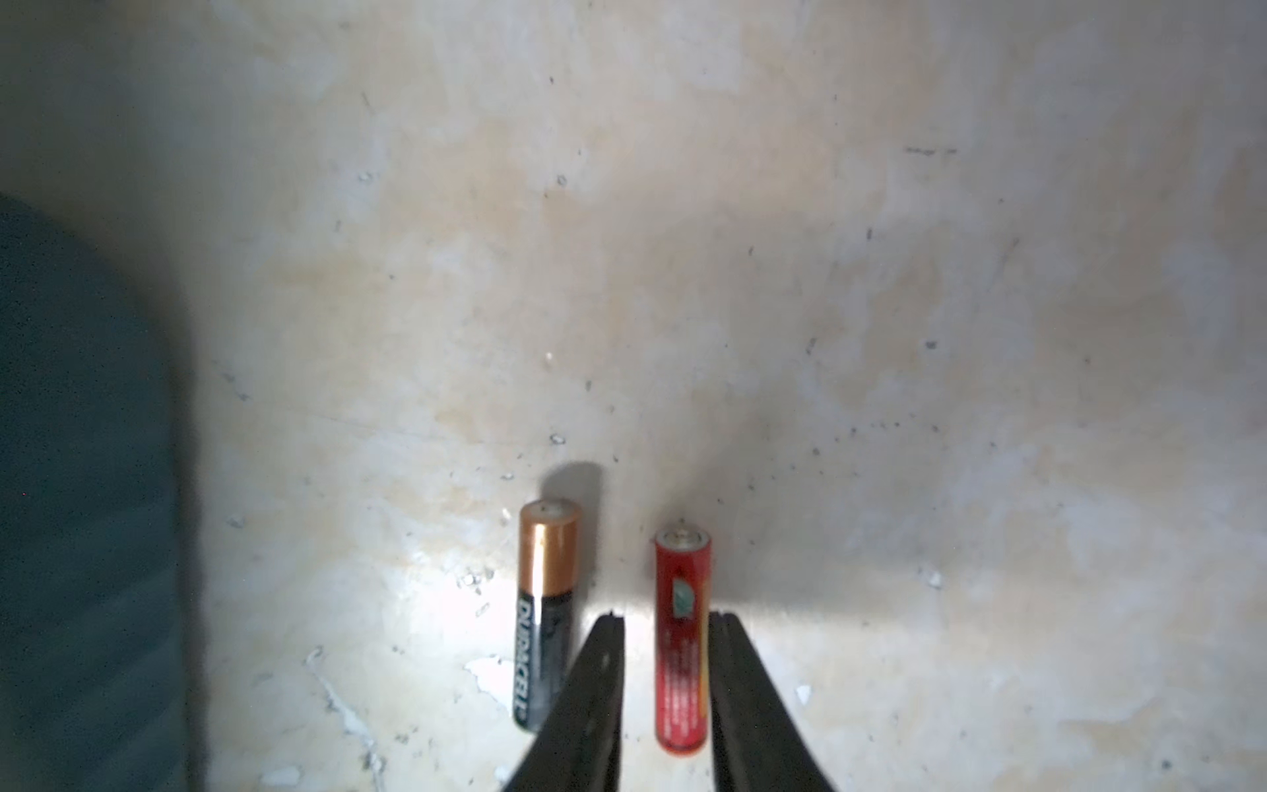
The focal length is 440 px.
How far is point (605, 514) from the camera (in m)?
0.109
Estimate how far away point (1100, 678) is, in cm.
11.6
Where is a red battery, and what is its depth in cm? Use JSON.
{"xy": [683, 546], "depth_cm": 9.8}
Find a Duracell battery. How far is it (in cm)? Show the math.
Position in the image: (552, 515)
Edges: (516, 614), (572, 616)
Size in pixels = √((572 - 516)² + (616 - 614)²) = 56 px
True size ≈ 1.3 cm
Depth = focal length · true size / size in pixels = 440 · 1.3 / 56 = 10.2 cm
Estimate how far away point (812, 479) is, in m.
0.108
